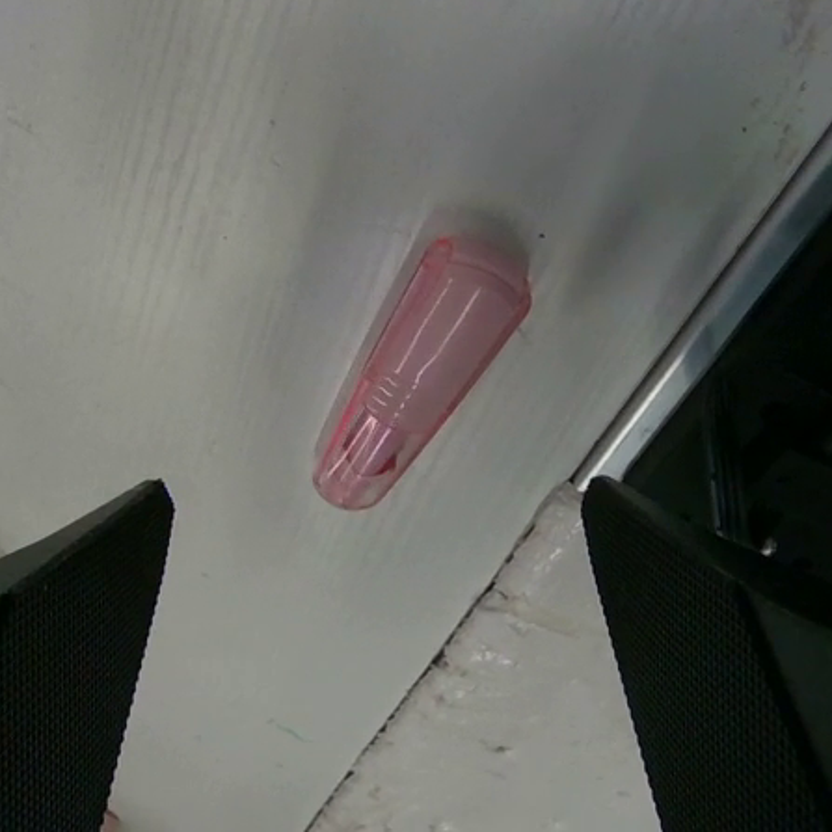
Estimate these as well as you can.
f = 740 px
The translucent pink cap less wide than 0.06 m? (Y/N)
Y
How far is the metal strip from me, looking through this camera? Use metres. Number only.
0.161
